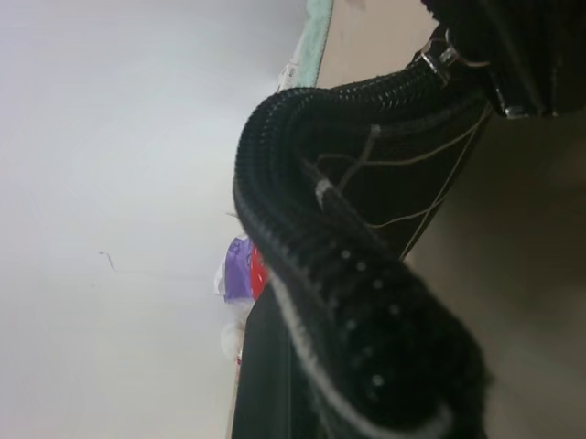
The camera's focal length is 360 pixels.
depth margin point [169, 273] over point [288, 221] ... 55.4cm.
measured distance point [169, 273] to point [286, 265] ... 60.3cm.
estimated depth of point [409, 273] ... 6.5cm.
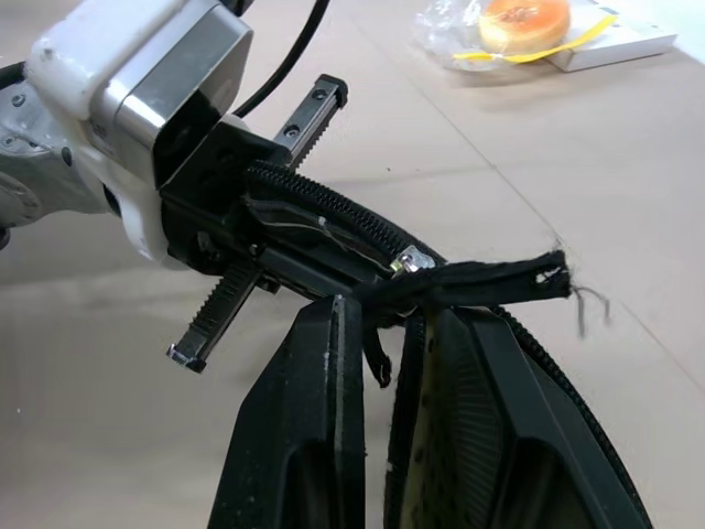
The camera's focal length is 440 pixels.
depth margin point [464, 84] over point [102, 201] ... 27.7cm.
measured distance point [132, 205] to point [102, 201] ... 4.0cm.
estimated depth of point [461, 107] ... 41.5cm.
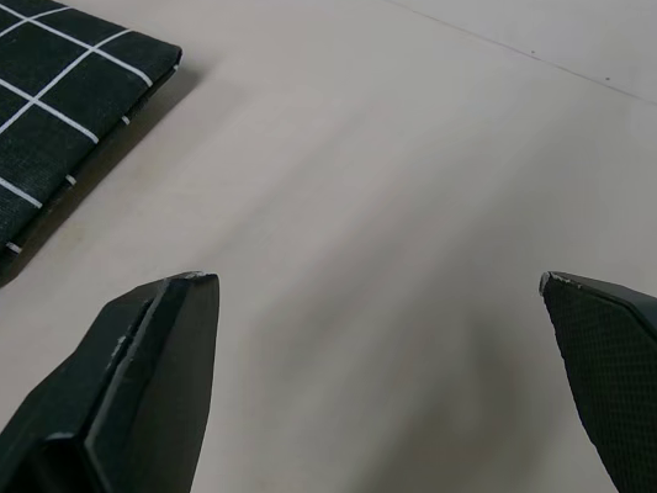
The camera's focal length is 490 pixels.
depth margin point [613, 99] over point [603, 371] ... 14.7cm.
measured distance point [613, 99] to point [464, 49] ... 7.4cm.
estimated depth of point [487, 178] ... 19.9cm.
